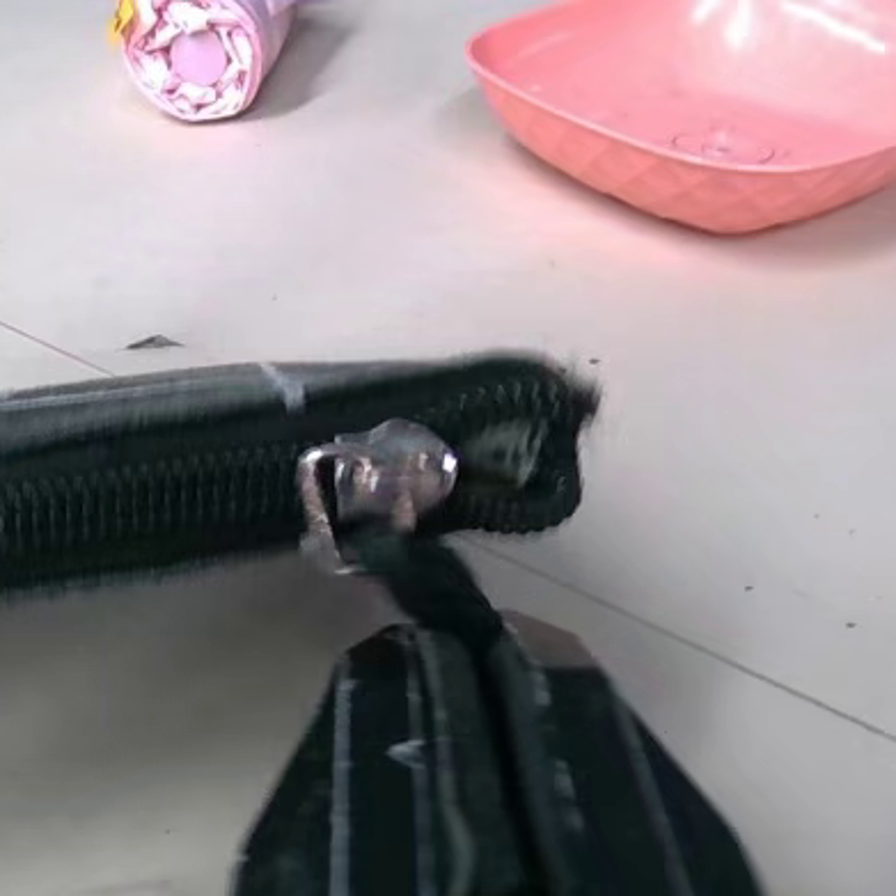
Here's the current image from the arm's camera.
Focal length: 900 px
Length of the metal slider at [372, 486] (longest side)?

0.6 inches

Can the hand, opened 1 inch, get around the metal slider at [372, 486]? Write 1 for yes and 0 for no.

1

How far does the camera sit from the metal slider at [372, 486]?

3.3 inches

